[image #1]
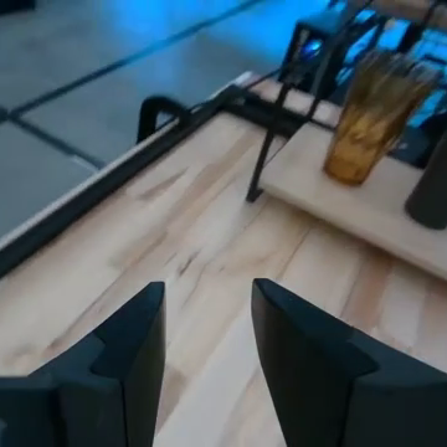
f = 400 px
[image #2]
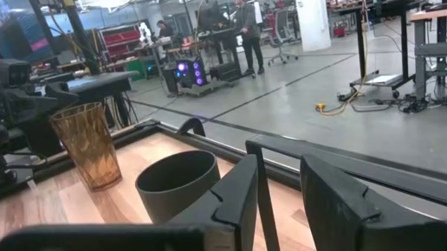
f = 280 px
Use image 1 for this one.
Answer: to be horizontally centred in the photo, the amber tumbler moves left.
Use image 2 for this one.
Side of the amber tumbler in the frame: left.
